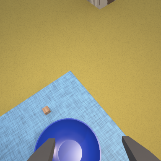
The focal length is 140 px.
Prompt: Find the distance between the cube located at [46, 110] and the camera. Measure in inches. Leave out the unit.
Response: 17.5

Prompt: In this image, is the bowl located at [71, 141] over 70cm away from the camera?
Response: no

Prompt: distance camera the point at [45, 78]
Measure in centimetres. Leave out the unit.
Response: 154.9

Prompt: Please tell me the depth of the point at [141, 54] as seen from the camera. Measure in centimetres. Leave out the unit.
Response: 159.1

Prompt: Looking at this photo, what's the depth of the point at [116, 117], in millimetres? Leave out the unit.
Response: 1286

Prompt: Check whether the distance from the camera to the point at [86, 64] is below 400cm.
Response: yes

